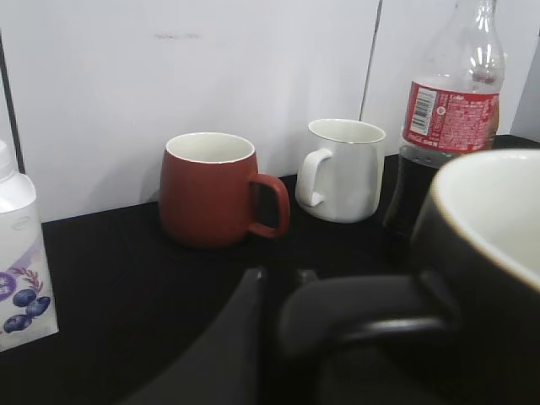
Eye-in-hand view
How far does the camera sit from the spot at x=409, y=41? Reply in plain English. -> The depth of the spot at x=409, y=41 is 55.8 cm.
How far does the camera sit from the spot at x=58, y=317? Reply in plain English. -> The depth of the spot at x=58, y=317 is 28.1 cm.
How far does the camera sit from the spot at x=195, y=53? Reply in plain English. -> The depth of the spot at x=195, y=53 is 40.5 cm.
